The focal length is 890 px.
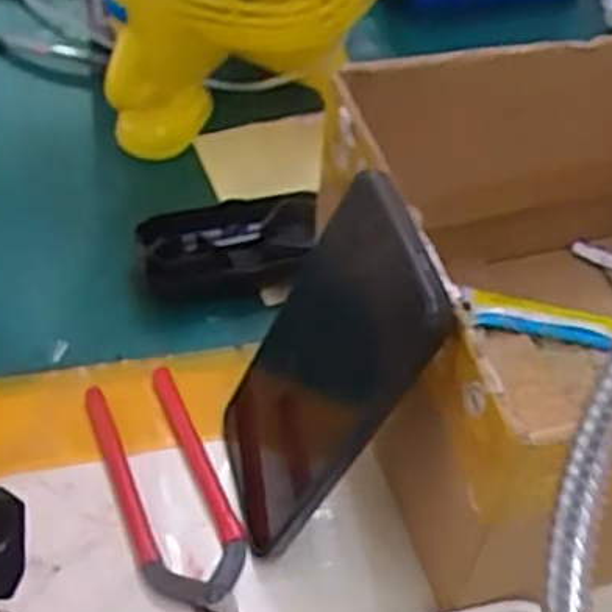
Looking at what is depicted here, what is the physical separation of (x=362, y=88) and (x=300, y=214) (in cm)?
12.6

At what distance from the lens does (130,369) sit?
0.444 metres

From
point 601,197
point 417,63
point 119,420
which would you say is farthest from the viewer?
point 601,197

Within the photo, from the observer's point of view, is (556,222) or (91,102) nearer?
(556,222)

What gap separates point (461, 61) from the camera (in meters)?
0.381

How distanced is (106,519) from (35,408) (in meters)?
0.069

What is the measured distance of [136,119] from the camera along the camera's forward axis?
1.744 ft

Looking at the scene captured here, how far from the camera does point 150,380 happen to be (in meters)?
0.439

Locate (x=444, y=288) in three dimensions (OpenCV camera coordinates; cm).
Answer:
(4.5, -0.6, 28.9)

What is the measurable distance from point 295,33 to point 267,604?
30.9 cm

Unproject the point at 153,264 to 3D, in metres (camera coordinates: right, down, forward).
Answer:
(-0.077, -0.021, 0.458)

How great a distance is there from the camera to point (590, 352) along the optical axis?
45.4 cm

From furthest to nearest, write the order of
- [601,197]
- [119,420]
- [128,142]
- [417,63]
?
[128,142], [601,197], [119,420], [417,63]

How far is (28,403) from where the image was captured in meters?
0.428

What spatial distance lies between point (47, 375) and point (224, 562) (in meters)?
0.131

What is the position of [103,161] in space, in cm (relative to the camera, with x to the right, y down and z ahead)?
(-12.4, -8.9, 55.2)

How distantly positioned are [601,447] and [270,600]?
308 mm

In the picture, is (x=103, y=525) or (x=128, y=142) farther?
(x=128, y=142)

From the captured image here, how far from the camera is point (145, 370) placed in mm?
445

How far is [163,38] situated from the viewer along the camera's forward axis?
0.475 m

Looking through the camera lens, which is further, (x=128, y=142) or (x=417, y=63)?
(x=128, y=142)

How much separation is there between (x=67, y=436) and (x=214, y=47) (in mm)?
246

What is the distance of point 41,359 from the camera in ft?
1.474
